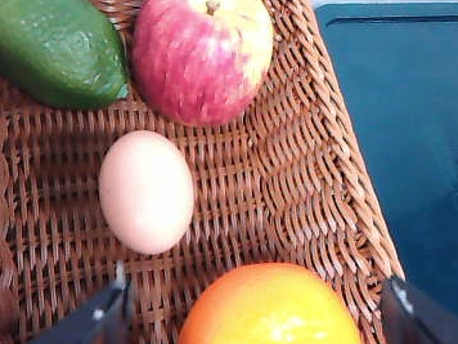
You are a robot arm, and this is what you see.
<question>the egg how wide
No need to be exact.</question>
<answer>about 43mm</answer>
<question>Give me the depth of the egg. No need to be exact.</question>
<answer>about 261mm</answer>
